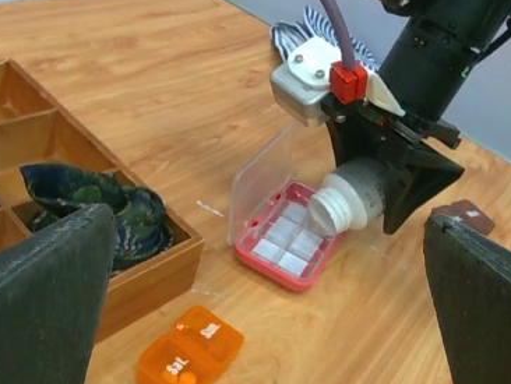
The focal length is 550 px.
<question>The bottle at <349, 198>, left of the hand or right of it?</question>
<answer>right</answer>
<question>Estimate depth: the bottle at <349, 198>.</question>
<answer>about 16.3 in</answer>
